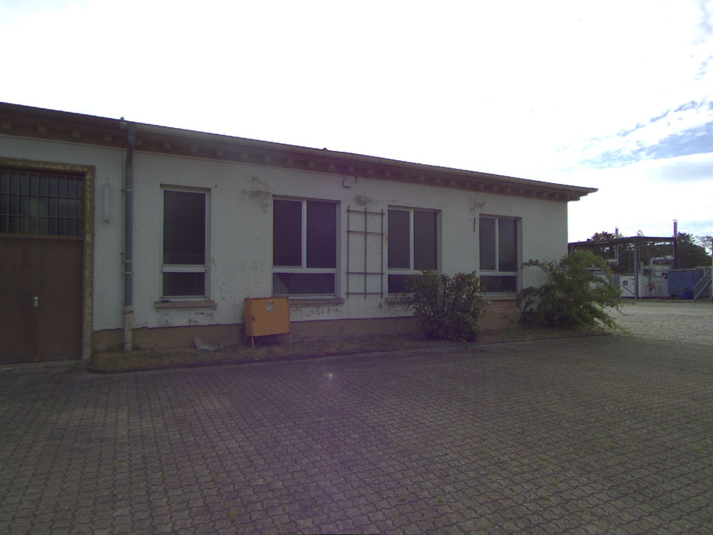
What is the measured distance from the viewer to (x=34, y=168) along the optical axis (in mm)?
7466

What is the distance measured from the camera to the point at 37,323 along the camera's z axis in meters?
7.49

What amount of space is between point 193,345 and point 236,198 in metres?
3.02

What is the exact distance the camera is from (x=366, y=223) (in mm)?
10615

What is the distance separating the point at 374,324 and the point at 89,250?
622 cm

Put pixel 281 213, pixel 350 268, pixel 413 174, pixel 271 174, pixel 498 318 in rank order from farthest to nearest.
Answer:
pixel 281 213 > pixel 498 318 > pixel 413 174 > pixel 350 268 > pixel 271 174

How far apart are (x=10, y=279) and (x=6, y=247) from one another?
534 millimetres

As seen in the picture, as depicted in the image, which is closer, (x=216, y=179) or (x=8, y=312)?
(x=8, y=312)

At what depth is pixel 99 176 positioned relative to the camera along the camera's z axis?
26.0 ft

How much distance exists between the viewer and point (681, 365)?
7792mm

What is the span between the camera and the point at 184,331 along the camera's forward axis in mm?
8574

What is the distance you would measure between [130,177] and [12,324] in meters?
3.18

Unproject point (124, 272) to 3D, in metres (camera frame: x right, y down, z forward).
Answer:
(-4.30, 0.09, 7.97)

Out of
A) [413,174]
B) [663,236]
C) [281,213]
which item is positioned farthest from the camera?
[663,236]

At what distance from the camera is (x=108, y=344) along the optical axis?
7944 mm

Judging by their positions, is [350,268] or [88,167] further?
[350,268]

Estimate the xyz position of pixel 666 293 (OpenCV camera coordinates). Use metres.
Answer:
(32.97, 2.63, 48.07)

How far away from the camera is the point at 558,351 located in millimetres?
9030

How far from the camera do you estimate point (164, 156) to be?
8484 mm

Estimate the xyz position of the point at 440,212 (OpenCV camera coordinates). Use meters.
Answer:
(2.22, -1.39, 11.73)

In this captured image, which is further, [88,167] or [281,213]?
[281,213]

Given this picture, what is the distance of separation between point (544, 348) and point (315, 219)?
991cm

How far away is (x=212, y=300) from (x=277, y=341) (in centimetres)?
159
